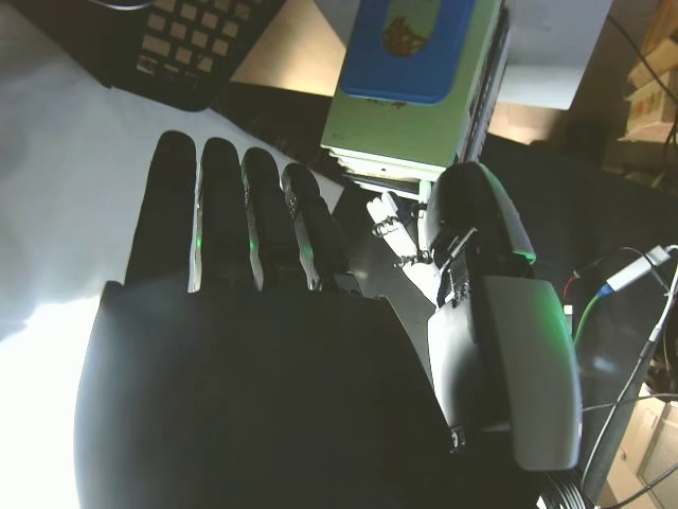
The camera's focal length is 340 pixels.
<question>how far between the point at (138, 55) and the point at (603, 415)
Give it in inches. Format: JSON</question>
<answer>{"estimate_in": 41.4}</answer>
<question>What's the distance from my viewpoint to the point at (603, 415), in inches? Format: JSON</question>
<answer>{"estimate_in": 29.8}</answer>
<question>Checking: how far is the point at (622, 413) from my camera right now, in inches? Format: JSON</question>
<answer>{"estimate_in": 29.9}</answer>
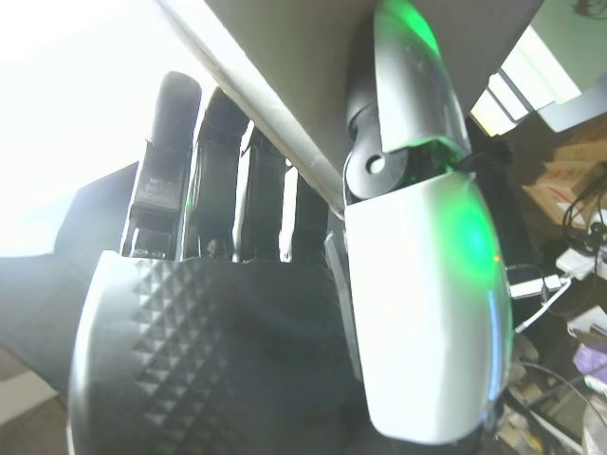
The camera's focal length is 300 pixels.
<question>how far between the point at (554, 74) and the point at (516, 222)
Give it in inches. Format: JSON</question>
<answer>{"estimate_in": 25.9}</answer>
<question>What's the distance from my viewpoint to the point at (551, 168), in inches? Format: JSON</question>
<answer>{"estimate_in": 34.5}</answer>
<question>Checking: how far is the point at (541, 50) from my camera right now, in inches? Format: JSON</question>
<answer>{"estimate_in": 11.5}</answer>
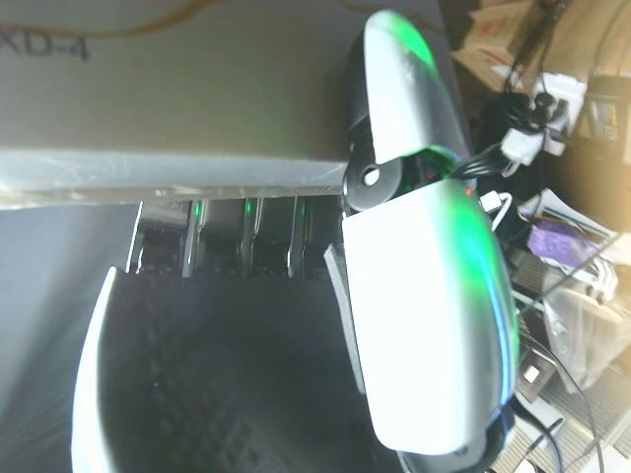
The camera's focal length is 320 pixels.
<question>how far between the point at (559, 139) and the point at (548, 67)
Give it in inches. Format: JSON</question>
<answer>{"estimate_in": 5.7}</answer>
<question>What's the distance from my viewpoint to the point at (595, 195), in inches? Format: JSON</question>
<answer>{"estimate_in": 24.7}</answer>
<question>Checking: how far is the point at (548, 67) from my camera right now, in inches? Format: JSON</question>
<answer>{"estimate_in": 20.3}</answer>
